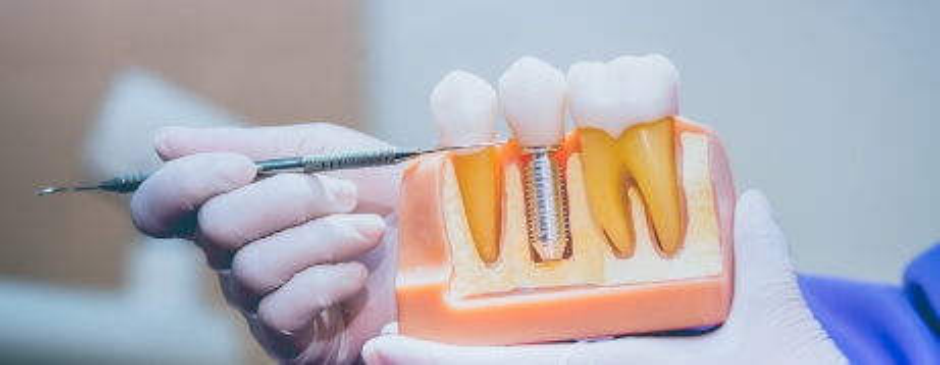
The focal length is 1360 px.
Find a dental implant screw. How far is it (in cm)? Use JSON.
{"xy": [545, 204], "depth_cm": 41.2}
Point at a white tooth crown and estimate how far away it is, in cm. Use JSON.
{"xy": [622, 92], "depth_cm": 41.2}
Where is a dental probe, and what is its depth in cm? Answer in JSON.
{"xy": [282, 166], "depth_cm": 45.9}
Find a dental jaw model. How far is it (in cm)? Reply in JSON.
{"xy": [567, 211], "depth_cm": 42.3}
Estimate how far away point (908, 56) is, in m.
0.54
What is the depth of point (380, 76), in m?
0.55
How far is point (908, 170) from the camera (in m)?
0.54
